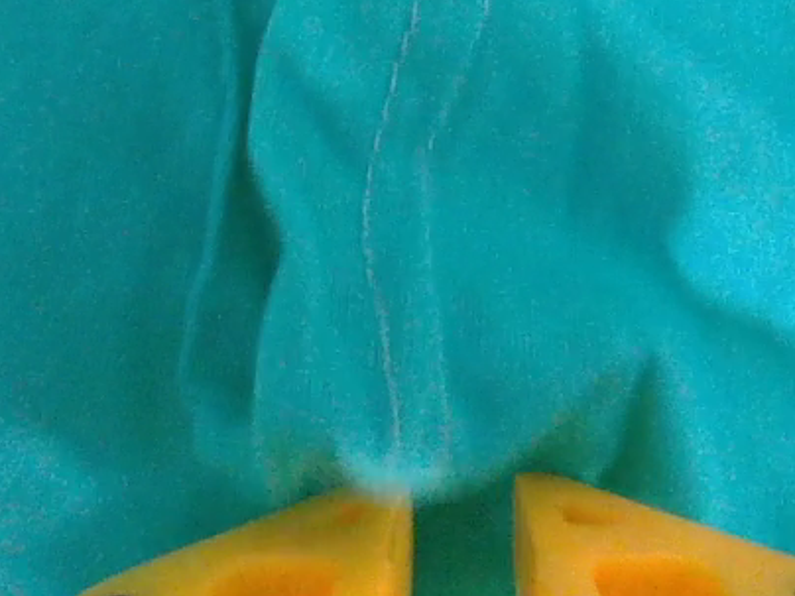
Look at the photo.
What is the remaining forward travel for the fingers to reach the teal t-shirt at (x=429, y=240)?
0.6 inches

